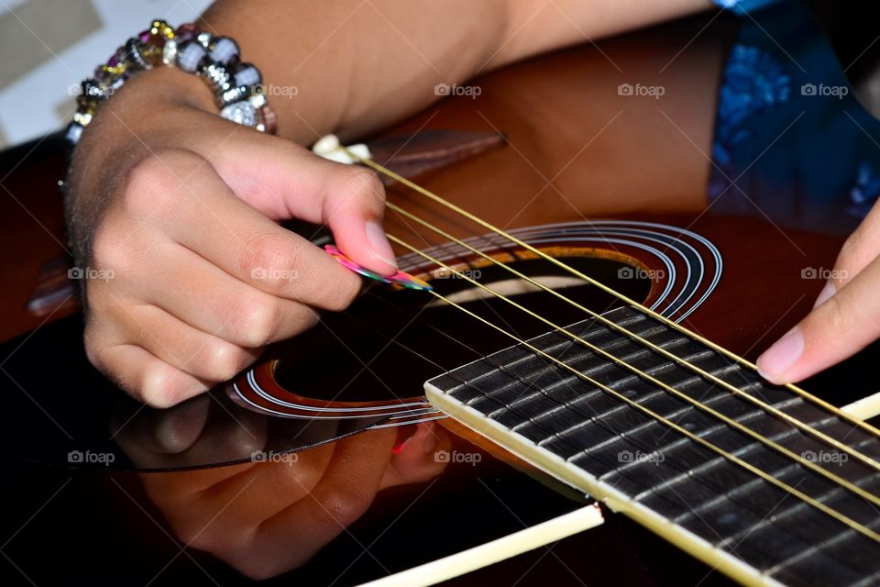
Input: I'd like the real length of the guitar soundhole, please.
Output: around 0.103 m
Input: What distance is there between the beaded bracelet located at (188, 59) and the guitar soundhole located at (440, 328)?
Output: around 0.122 m
